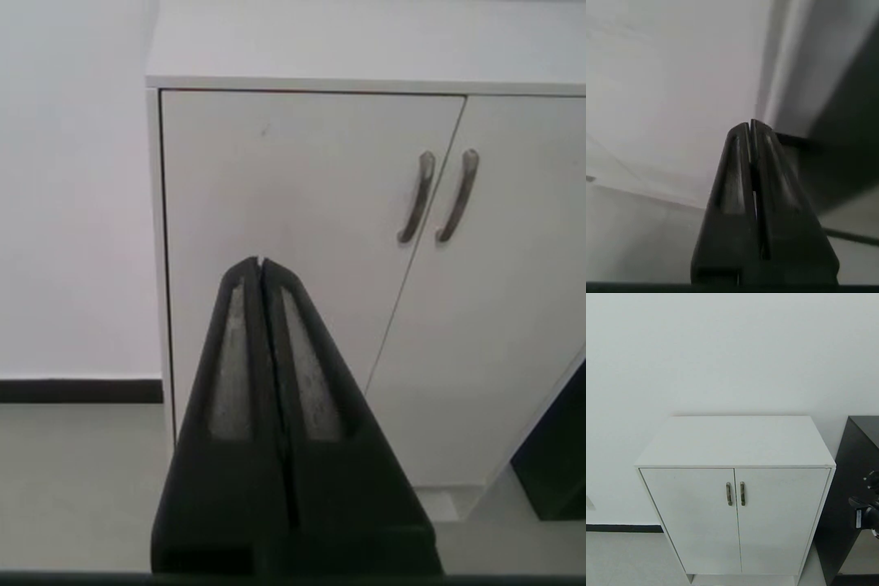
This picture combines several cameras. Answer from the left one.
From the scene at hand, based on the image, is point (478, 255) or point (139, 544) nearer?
point (478, 255)

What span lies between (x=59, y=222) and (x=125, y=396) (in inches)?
16.26

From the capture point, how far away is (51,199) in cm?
73.6

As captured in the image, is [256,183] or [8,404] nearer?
[256,183]

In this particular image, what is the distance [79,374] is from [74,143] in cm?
47.8

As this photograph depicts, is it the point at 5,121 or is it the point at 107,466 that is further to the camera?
the point at 107,466

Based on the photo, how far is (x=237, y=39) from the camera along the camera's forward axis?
45.5 centimetres

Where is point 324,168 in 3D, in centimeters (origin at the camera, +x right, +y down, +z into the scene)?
(2.5, -10.5, 46.2)

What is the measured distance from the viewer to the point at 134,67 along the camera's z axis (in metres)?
0.633

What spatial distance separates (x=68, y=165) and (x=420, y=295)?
1.615ft

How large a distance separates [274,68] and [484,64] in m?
0.179

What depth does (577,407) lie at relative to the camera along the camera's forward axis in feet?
2.974

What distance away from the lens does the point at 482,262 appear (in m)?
0.569

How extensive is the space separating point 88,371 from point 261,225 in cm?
65.2

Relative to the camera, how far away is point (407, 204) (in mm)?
504

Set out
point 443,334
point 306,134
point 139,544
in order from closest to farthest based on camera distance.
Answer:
point 306,134, point 443,334, point 139,544

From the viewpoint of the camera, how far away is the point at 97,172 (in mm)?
720

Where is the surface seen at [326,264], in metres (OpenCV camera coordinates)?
(0.030, -0.028, 0.535)

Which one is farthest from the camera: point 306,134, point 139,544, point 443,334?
point 139,544

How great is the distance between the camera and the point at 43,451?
3.106 ft

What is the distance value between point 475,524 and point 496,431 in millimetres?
305

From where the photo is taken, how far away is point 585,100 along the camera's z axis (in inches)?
18.31

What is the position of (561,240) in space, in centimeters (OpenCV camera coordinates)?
(25.7, -5.1, 56.3)
